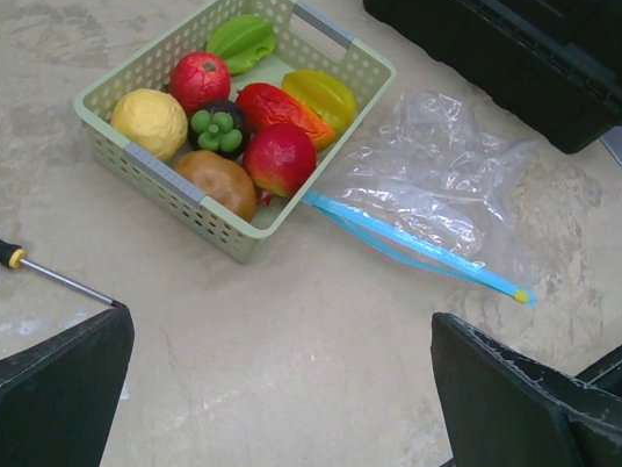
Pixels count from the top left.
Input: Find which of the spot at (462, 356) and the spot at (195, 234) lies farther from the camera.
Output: the spot at (195, 234)
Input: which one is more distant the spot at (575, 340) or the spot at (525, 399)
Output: the spot at (575, 340)
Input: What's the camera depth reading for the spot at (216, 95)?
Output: 52.3 centimetres
